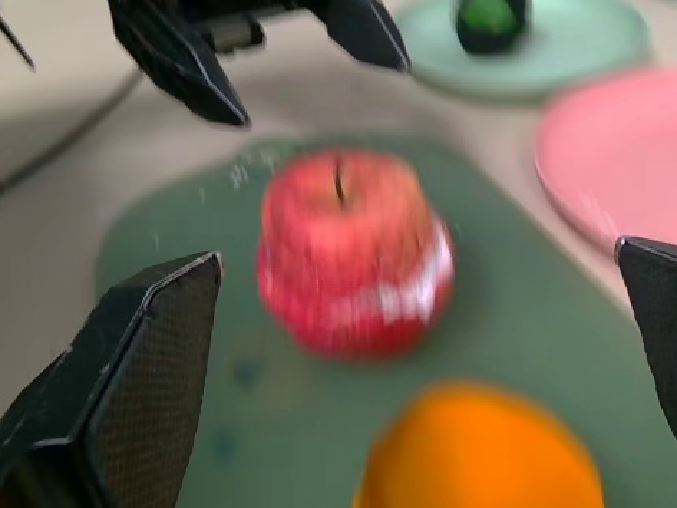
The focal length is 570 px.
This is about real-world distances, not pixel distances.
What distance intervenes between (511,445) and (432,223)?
0.096 m

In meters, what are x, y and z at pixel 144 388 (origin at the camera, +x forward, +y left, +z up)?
(0.069, 0.023, -0.016)

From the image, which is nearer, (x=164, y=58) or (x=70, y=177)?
(x=164, y=58)

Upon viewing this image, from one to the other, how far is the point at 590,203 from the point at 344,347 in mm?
163

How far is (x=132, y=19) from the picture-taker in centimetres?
21.4

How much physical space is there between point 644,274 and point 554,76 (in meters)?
0.343

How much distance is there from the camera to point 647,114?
0.344 m

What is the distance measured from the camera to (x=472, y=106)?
0.380 m

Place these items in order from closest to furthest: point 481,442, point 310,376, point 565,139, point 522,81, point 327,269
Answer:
1. point 481,442
2. point 327,269
3. point 310,376
4. point 565,139
5. point 522,81

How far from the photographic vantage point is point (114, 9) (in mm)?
220

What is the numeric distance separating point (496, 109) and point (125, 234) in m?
0.246

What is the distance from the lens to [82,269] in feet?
0.955

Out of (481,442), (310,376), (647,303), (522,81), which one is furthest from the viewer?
(522,81)

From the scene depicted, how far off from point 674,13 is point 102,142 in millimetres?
477

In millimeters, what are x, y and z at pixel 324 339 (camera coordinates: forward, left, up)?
(209, 5, -31)

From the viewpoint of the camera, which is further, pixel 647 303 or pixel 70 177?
pixel 70 177

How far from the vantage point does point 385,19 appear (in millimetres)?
233

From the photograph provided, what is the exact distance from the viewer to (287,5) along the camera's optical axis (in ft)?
0.870

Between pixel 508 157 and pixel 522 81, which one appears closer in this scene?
pixel 508 157

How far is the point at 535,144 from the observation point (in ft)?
1.055

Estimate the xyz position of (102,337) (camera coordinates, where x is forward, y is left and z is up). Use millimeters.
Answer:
(68, 28, -10)

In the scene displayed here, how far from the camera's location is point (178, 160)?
35.7 cm

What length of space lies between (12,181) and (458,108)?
0.953 feet
